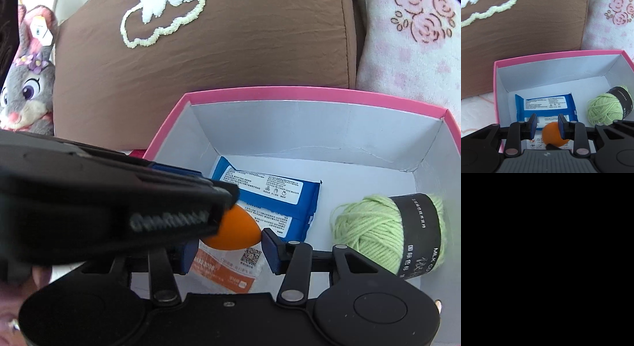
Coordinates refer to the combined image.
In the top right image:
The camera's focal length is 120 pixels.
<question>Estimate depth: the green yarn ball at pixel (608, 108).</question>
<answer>about 8.1 inches</answer>
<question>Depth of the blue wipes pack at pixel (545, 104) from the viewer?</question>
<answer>about 9.6 inches</answer>
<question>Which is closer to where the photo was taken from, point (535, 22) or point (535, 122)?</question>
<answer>point (535, 122)</answer>
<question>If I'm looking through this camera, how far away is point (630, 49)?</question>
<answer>about 9.9 inches</answer>
